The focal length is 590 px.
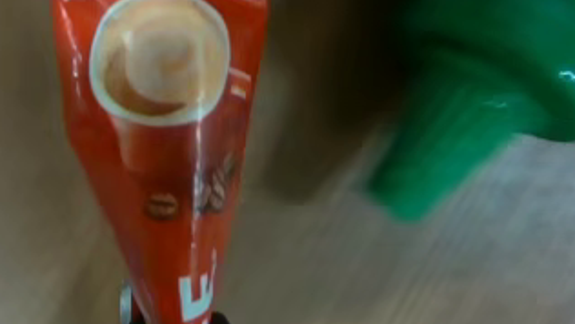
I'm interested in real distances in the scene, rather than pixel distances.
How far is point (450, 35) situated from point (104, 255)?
3.02 inches

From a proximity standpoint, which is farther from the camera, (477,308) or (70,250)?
(477,308)

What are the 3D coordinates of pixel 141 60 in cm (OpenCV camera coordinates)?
(-1.7, -1.2, 6.8)

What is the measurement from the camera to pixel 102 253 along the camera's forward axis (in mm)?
116

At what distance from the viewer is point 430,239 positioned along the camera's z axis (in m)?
0.138

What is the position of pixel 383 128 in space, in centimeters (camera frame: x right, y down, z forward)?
(2.0, -0.7, 13.3)

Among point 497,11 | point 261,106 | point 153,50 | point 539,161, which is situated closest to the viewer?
point 153,50

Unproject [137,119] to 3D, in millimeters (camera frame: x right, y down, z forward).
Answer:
(-18, -5, 69)

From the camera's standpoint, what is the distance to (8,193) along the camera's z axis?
0.110 meters

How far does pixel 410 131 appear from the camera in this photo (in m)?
0.110

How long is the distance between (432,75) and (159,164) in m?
0.059

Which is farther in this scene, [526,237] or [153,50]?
[526,237]

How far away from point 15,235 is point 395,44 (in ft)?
0.293

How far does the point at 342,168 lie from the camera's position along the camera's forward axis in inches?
5.15

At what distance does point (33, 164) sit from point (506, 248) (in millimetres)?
105

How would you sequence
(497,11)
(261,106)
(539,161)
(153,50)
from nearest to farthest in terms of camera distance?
(153,50)
(497,11)
(261,106)
(539,161)

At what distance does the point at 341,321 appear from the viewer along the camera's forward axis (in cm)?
13.3

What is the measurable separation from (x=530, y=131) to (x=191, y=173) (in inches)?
2.61

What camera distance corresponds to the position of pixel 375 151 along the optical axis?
0.133 m

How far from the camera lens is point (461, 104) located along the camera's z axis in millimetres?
106

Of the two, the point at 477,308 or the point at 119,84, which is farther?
the point at 477,308

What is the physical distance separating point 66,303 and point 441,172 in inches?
2.97

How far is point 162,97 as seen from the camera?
0.225 ft
